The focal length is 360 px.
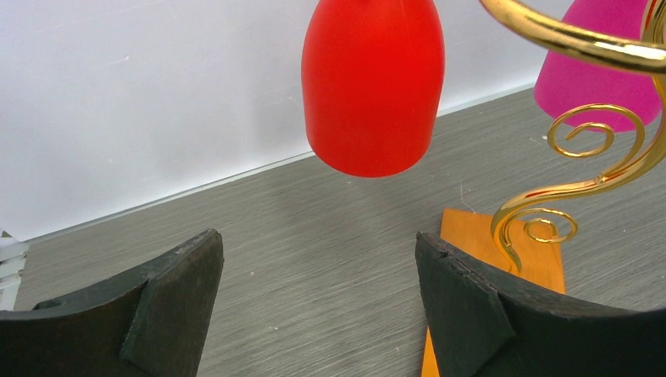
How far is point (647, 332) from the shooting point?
0.151ft

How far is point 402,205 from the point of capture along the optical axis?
1.495 ft

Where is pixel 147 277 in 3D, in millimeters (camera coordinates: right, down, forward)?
(-48, 23, 91)

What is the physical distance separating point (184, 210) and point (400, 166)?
36.3 centimetres

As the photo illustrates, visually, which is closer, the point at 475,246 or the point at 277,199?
the point at 475,246

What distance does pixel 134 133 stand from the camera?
438 mm

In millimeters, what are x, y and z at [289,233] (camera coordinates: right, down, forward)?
(-53, 54, 440)

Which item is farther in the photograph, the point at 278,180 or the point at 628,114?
the point at 278,180

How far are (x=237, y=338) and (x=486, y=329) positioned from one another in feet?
1.070

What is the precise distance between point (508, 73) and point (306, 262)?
0.449 m

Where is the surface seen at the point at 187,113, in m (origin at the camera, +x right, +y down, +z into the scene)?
(-0.180, -0.093, 0.447)

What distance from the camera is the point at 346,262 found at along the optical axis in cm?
40.8

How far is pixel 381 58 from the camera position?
0.168 m

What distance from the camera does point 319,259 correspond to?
413 millimetres

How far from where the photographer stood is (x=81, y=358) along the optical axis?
61 mm

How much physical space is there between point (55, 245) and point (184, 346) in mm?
472

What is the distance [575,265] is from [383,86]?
0.338 metres

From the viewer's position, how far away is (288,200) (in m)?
0.477

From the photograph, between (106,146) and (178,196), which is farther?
(178,196)

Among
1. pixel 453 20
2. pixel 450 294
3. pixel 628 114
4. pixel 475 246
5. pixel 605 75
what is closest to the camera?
pixel 450 294

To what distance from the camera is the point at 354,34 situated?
0.166m

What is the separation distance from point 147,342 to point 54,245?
491 millimetres

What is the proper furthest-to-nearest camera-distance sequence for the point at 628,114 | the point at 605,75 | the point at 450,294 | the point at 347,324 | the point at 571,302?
the point at 347,324 > the point at 605,75 > the point at 628,114 > the point at 450,294 > the point at 571,302
